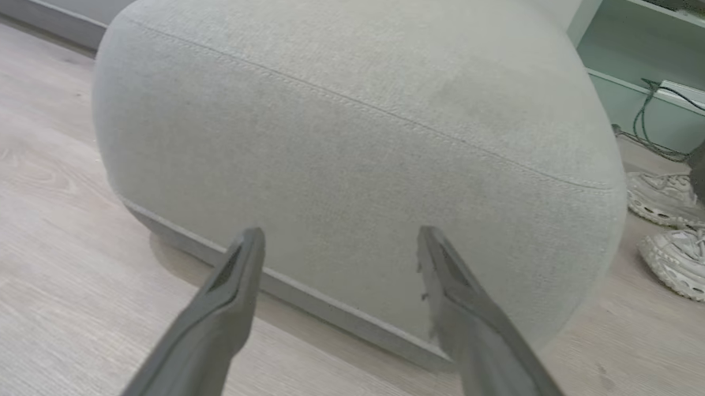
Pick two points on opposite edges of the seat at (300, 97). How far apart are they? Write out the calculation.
True size ≈ 54.6 cm
Opposite edges: (120, 11), (616, 250)
Size in pixels = √((616 - 120)² + (250 - 11)²) = 551 px
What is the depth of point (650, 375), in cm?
60.3
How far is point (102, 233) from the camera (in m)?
0.593
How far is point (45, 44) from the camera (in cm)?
102.1
